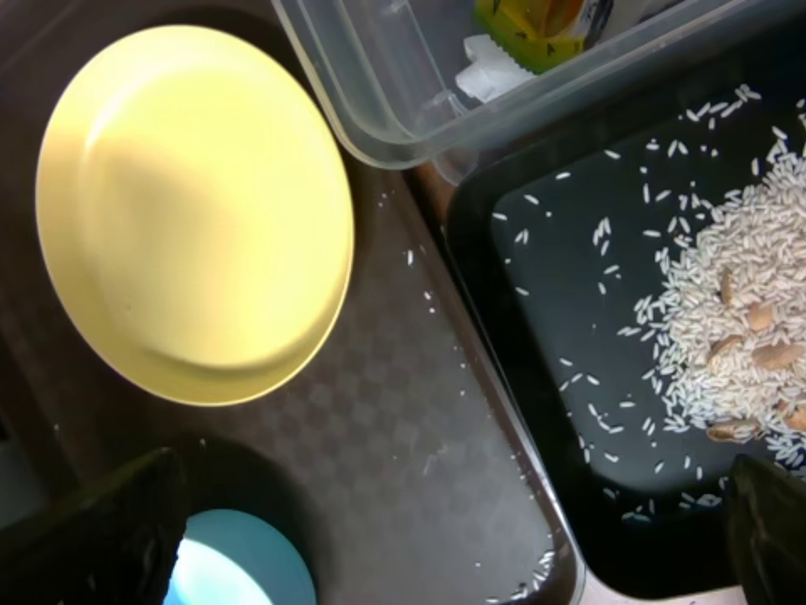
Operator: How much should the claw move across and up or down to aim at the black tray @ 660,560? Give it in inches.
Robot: 3.8 inches to the right and 5.5 inches down
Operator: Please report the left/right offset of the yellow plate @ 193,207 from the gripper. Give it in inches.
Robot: 5.3 inches to the left
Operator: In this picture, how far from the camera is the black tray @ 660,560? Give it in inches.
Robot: ~9.7 inches
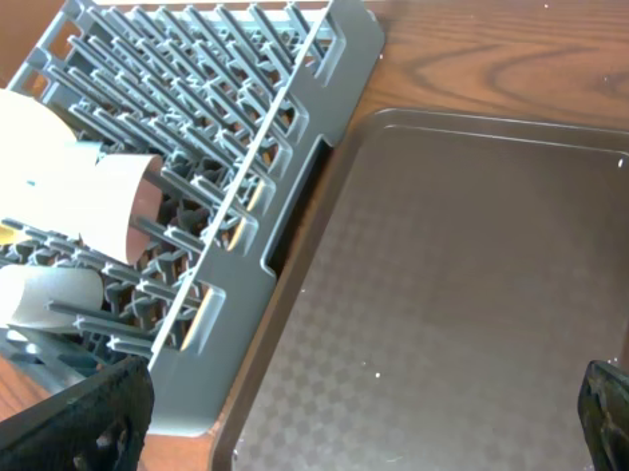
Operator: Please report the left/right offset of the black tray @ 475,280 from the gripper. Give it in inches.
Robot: 3.8 inches to the right
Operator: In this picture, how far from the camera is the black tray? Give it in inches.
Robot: ~14.4 inches
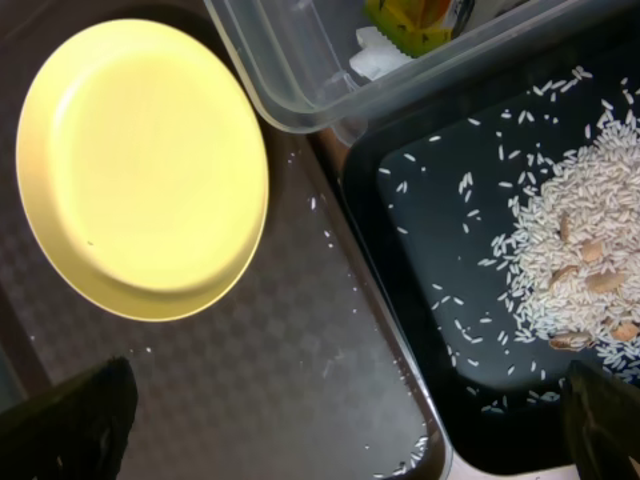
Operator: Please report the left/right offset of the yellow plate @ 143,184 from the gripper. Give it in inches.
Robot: 5.3 inches to the left
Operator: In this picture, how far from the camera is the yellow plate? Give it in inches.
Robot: ~11.3 inches
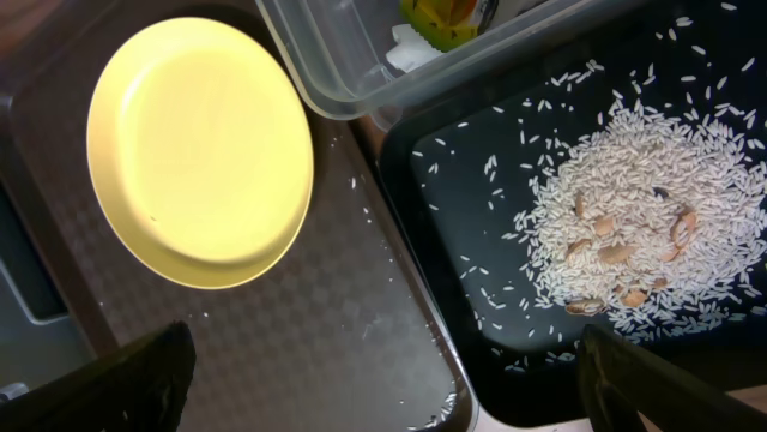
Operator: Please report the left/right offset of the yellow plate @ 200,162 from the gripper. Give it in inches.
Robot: 5.3 inches to the left
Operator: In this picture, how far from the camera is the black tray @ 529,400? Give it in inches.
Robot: ~9.7 inches
